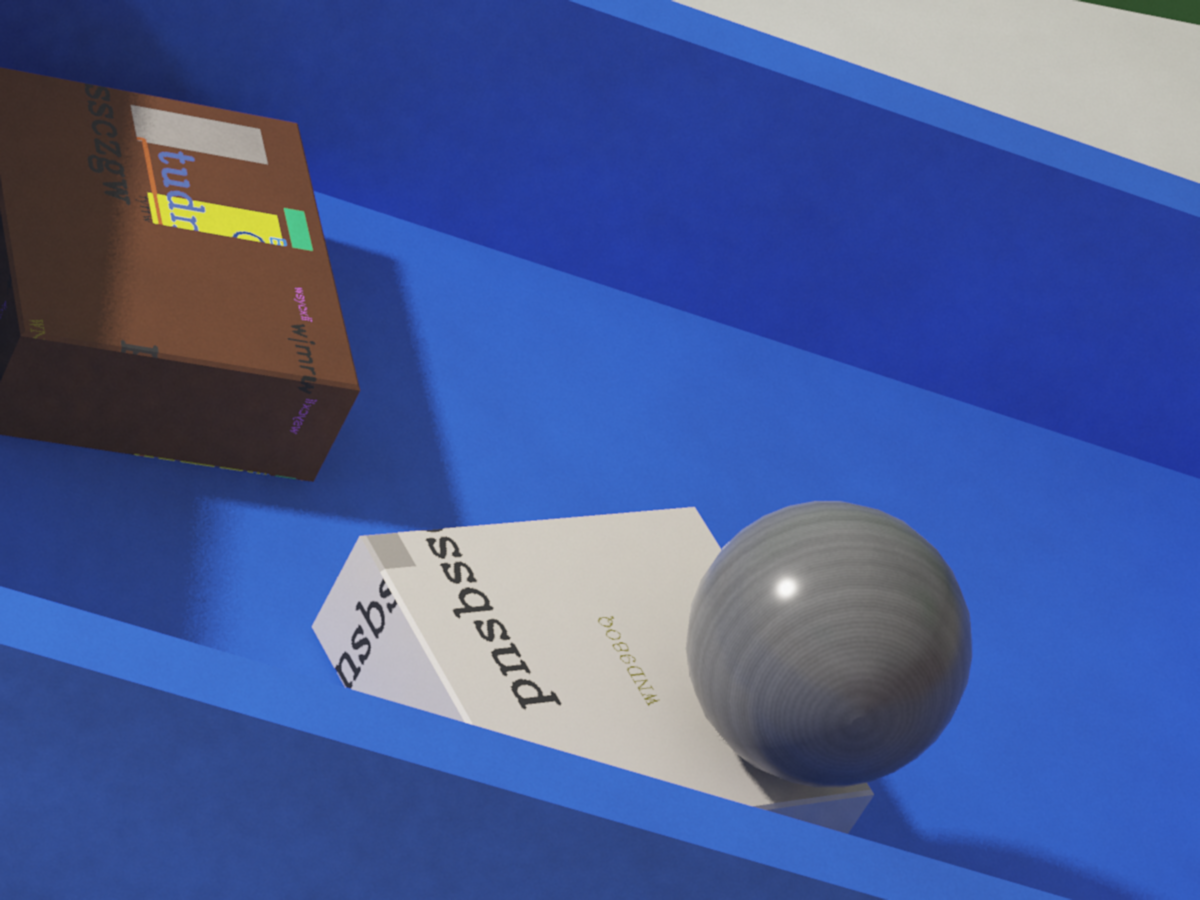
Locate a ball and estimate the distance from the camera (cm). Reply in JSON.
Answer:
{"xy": [829, 644], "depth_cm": 81.4}

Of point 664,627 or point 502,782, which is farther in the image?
point 664,627

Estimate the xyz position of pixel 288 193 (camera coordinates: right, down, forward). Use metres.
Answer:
(-0.068, -0.056, 0.922)

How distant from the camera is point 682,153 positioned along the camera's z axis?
96.9 cm

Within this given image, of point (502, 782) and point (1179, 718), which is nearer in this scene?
point (502, 782)

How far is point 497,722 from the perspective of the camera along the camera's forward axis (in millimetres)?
829

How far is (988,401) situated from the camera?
1.02 metres

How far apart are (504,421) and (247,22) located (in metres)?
0.10

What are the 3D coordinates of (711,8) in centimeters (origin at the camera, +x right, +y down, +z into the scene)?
(2.9, -11.5, 110.4)

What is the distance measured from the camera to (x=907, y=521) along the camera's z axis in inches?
38.48

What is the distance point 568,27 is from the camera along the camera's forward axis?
945mm

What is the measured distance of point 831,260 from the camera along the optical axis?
0.99 m

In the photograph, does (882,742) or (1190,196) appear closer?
(882,742)

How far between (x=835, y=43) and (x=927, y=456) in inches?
6.34

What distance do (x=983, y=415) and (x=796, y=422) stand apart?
56mm

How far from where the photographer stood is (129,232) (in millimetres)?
890

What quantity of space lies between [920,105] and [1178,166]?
193mm

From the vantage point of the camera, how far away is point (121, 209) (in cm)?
89.5
